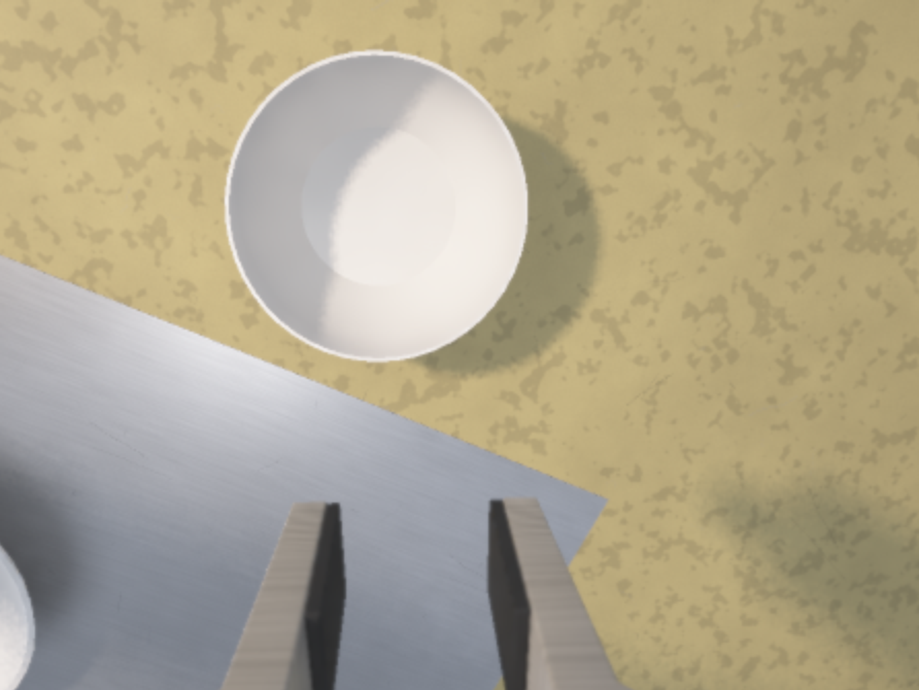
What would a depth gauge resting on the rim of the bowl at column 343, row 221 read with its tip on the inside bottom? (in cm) 4 cm
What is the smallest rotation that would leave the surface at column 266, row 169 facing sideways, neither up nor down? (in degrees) 33°
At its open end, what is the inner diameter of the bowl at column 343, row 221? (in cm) 10 cm
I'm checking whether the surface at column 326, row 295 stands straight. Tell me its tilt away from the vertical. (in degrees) 42°
